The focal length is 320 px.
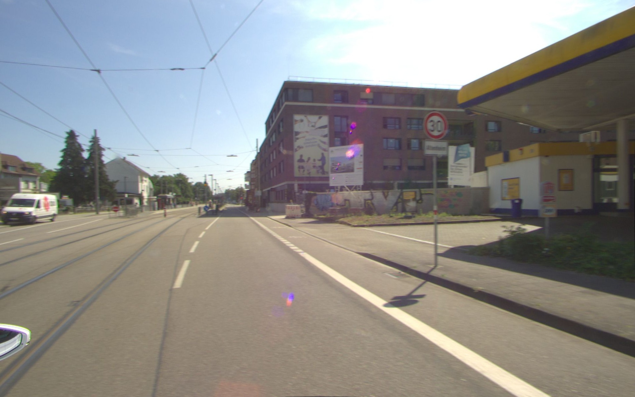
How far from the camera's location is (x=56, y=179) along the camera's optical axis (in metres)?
67.7

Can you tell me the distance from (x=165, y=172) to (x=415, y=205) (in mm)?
68682

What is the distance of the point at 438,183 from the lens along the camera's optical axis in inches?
1943

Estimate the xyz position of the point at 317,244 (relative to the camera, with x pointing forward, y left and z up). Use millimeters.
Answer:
(12297, 28, -1448)

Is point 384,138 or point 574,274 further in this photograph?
point 384,138

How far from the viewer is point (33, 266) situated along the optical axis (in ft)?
26.6

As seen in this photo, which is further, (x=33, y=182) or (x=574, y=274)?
(x=33, y=182)

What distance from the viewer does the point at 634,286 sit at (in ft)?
17.8

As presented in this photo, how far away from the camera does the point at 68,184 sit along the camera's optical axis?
67878 mm

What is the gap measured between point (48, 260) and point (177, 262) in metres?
3.70

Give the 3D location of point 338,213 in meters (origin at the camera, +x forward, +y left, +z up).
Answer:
(25.52, -1.61, -0.67)

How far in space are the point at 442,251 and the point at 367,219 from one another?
409 inches

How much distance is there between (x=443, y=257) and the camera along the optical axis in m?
8.65

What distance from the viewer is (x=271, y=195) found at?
6480 cm

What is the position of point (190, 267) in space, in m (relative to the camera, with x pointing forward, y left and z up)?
(7.82, 3.08, -1.45)

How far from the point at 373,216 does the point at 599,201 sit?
11886mm

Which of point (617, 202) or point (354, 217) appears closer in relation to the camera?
point (617, 202)

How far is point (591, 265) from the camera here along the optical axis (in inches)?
249

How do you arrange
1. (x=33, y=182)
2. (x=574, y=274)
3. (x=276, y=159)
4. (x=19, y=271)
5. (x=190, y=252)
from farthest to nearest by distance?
(x=33, y=182) > (x=276, y=159) > (x=190, y=252) > (x=19, y=271) > (x=574, y=274)

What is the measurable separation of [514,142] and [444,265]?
174ft

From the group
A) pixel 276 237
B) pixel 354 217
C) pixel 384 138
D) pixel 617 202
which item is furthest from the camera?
pixel 384 138

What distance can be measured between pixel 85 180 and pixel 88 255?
72.4m

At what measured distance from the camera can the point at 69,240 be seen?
14835mm
